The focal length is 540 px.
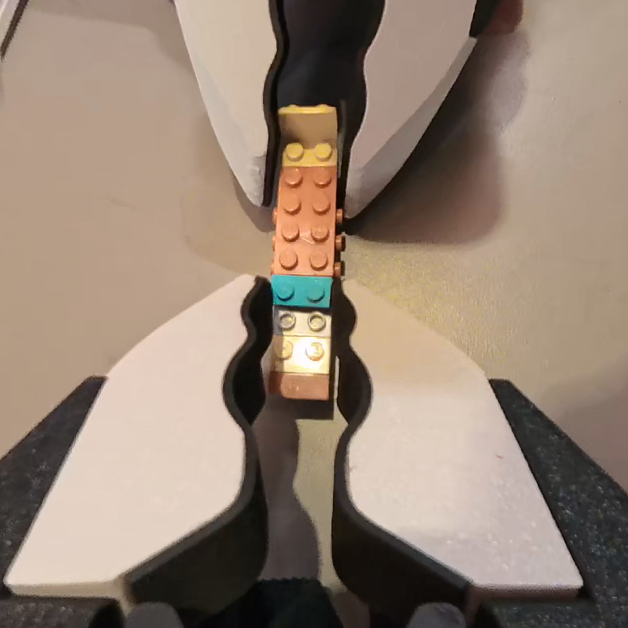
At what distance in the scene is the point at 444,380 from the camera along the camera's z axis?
0.094 m

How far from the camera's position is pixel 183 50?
194 mm

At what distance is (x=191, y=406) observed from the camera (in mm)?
86

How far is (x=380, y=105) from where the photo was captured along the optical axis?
13.7cm

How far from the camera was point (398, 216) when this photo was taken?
16.7 centimetres

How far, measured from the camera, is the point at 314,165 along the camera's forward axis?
0.154 metres

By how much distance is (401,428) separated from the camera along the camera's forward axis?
8.3cm

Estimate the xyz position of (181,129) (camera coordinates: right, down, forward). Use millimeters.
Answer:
(-46, -62, 185)

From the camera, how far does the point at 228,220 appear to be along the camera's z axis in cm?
17.4

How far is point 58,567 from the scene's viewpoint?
0.062 meters
